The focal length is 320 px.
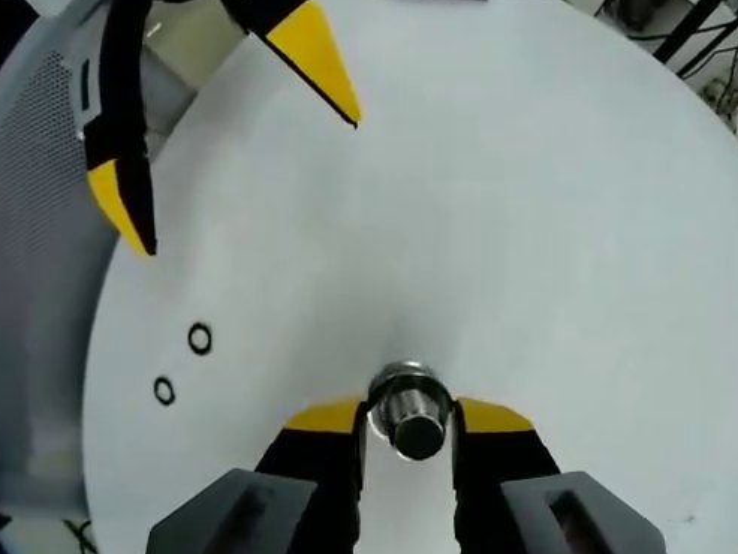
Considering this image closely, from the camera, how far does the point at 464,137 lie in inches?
6.89

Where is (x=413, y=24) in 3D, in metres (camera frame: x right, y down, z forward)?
(0.031, -0.198, 0.191)

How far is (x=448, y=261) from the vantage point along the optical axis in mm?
166

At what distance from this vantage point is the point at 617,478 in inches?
5.49

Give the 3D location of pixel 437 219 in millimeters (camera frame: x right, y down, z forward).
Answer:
(38, -32, 169)

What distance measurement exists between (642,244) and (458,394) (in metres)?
0.166

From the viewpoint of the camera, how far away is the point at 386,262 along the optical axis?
16.8 cm

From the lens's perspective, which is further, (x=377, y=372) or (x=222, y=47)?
(x=222, y=47)

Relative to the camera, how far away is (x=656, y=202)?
0.163 m

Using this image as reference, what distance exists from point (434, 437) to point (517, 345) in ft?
0.294

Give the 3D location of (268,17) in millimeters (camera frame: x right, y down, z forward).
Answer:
(-37, -87, 77)

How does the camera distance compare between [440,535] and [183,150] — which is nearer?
[440,535]

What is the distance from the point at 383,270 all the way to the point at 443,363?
0.191ft

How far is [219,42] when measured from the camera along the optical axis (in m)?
0.188

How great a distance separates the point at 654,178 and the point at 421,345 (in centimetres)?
22.6

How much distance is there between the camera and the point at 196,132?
0.186 m

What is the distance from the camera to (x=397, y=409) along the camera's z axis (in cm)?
10.7

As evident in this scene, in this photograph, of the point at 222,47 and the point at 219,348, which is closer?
the point at 219,348

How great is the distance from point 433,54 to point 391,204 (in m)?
0.125

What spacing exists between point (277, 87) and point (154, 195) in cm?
11.5

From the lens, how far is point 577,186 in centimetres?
16.8
